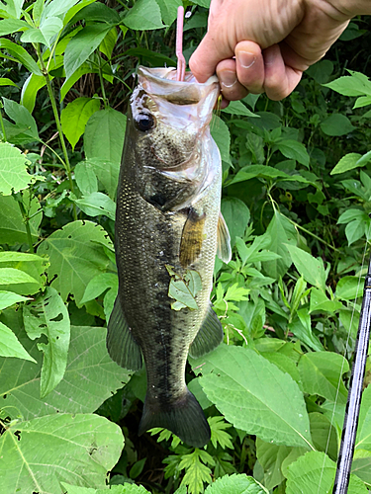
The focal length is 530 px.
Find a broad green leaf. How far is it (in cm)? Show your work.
Position in the image: (254, 395)
Endpoints: (206, 356), (311, 446)
Size in the image = sqrt((311 - 206)^2 + (446 - 356)^2) = 138 px
Real size: about 14.0 cm
Distance from the camera = focal length * real size / size in the image = 530 * 14.0 / 138 = 53.8 cm
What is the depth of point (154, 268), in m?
0.53
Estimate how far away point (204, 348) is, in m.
0.57
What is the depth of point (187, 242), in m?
0.52
